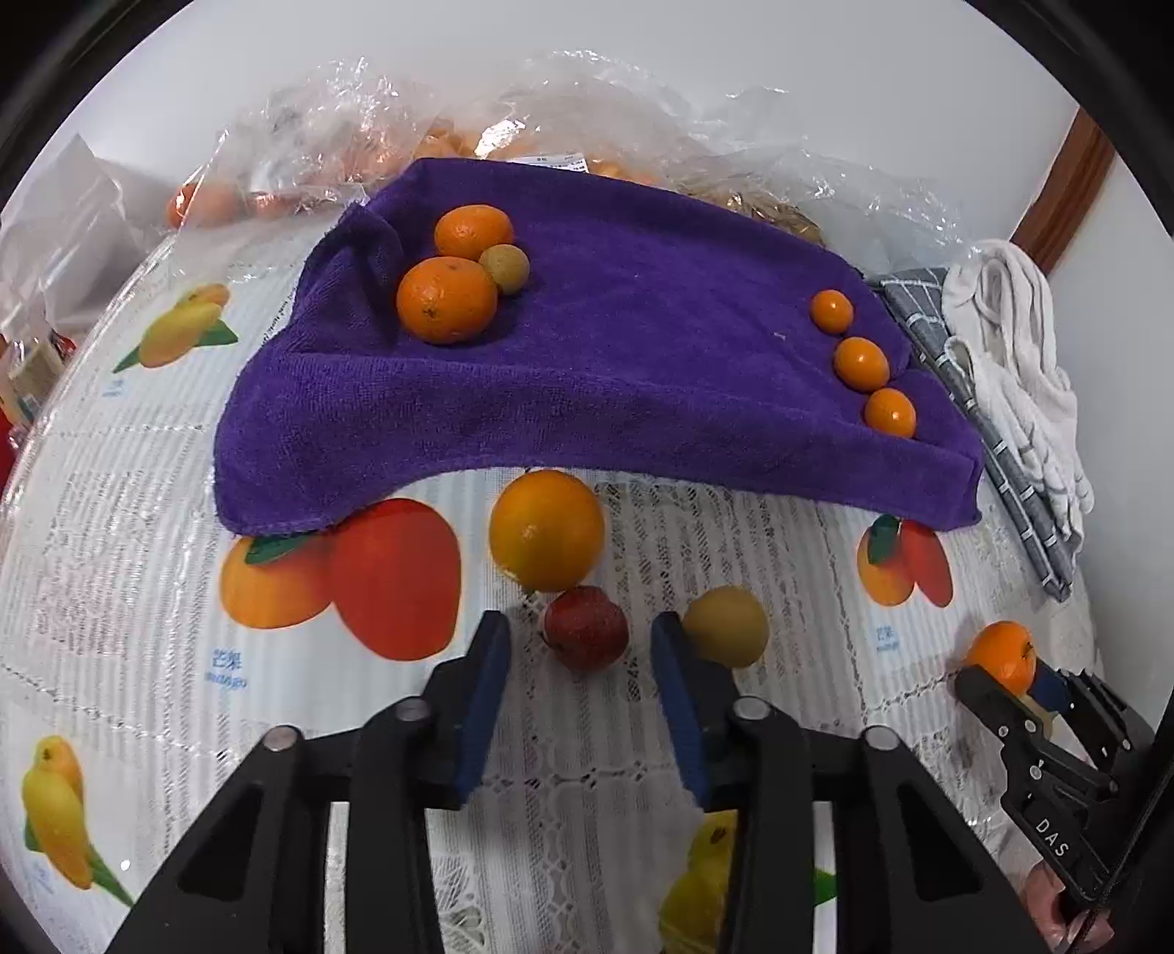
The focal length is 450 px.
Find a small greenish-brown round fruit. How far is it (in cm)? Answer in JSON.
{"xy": [507, 263], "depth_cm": 18.1}
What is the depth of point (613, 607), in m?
0.12
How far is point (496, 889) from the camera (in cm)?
8.8
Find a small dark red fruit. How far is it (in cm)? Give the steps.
Position in the image: (585, 627)
Opposite edges: (559, 596), (612, 662)
Size in pixels = √((612 - 559)² + (662 - 596)²) = 85 px
True size ≈ 2.3 cm
Distance = focal length × true size / size in pixels = 450 × 2.3 / 85 = 12.2 cm
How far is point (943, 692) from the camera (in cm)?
14.8
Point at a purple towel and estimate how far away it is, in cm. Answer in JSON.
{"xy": [662, 346], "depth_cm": 20.1}
